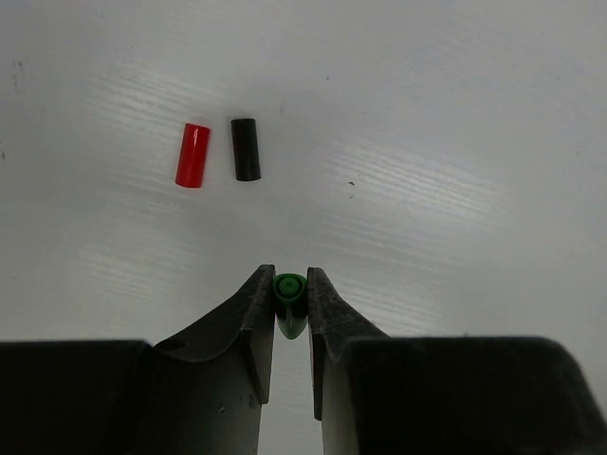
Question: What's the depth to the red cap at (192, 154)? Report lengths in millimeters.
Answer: 180 mm

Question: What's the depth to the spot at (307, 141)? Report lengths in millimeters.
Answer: 194 mm

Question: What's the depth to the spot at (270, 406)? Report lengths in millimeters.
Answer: 231 mm

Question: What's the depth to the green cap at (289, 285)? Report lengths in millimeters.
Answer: 126 mm

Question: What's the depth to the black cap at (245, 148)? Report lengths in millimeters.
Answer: 183 mm

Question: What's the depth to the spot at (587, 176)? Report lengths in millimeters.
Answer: 229 mm

